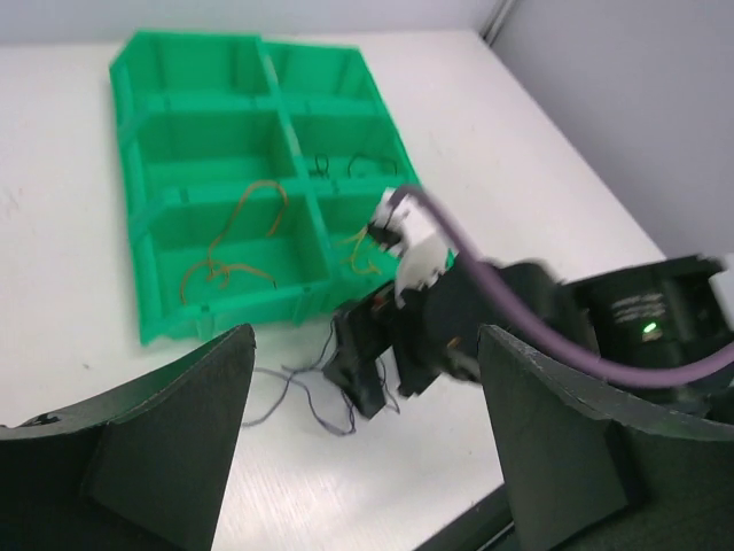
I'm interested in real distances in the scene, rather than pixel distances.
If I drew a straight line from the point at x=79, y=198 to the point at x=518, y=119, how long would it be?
Somewhere around 69 centimetres.
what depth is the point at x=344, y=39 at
Estimated at 75 centimetres.
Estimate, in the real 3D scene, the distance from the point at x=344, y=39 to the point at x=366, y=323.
Straight line: 61 centimetres.
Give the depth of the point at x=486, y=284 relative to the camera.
The point at x=486, y=284 sits about 23 centimetres away.
